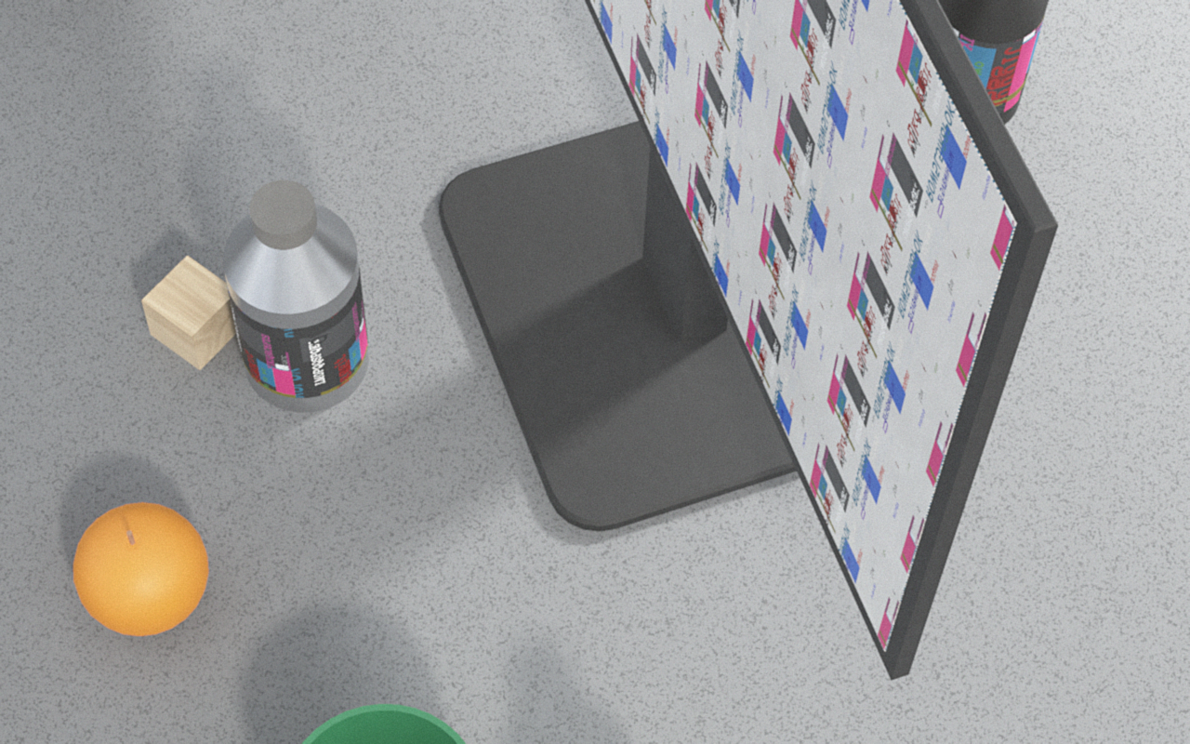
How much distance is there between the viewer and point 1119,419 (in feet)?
4.12

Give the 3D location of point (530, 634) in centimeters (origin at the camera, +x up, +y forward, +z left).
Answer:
(-12.5, 119.3, 3.1)

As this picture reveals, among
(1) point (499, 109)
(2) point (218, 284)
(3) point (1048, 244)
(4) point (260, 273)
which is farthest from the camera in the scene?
(1) point (499, 109)

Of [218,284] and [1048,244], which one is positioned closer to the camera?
[1048,244]

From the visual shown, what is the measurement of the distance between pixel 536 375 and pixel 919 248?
0.44 meters

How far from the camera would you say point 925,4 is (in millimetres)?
772

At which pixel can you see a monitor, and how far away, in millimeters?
(813, 264), 959 millimeters

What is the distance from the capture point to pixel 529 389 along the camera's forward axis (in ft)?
4.09

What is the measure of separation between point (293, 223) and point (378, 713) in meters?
0.23

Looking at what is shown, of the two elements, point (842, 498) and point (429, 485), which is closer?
point (842, 498)

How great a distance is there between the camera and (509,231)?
1.29 meters

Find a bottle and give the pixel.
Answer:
(297, 299)

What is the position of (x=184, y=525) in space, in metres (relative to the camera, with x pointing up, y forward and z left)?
(-0.072, 1.166, 0.192)

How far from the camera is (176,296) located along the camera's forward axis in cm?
124.2

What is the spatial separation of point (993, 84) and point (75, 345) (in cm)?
49.2

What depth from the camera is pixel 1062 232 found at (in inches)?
51.63

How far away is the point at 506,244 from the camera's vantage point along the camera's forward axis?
4.230 ft

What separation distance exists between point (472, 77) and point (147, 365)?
0.794 feet

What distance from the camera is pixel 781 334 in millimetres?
1032
